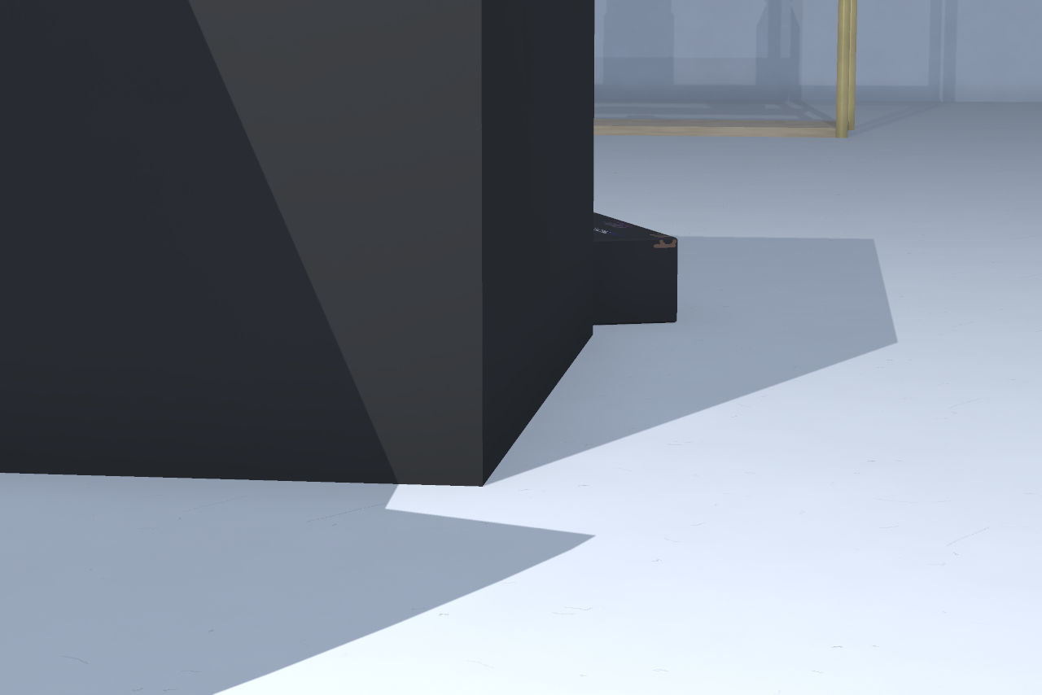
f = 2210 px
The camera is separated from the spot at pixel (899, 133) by 98.8 inches.
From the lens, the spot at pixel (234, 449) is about 24.4 inches away.
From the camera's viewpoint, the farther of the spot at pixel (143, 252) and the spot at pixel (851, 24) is the spot at pixel (851, 24).
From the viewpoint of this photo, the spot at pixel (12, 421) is 24.7 inches away.
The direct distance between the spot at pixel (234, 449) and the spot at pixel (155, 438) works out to 0.9 inches.
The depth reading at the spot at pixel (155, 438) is 24.5 inches.
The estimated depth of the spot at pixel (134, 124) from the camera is 24.0 inches.
